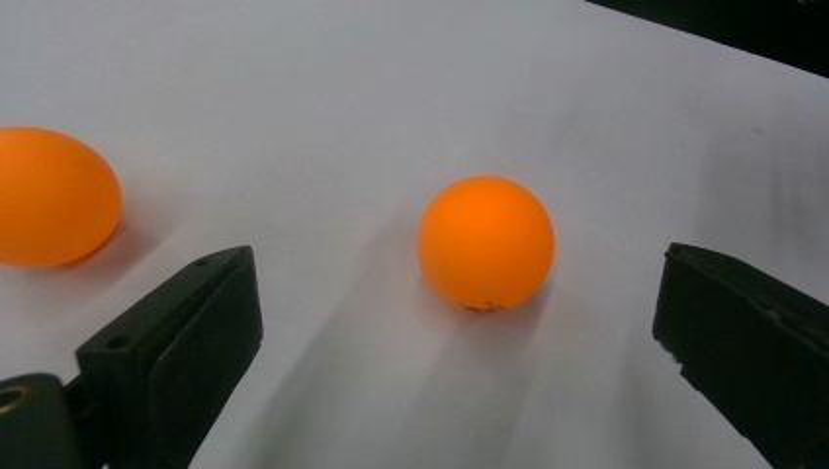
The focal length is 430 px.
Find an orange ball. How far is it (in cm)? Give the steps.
Location: (485, 231)
Edge pixels: (417, 243), (554, 243)
Apparent size = 554 − 417 = 137 px
Actual size ≈ 3.8 cm
Depth = focal length × actual size / apparent size = 430 × 3.8 / 137 = 11.9 cm
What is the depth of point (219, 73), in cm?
20.1
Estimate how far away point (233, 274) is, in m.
0.08
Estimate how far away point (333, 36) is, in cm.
23.1
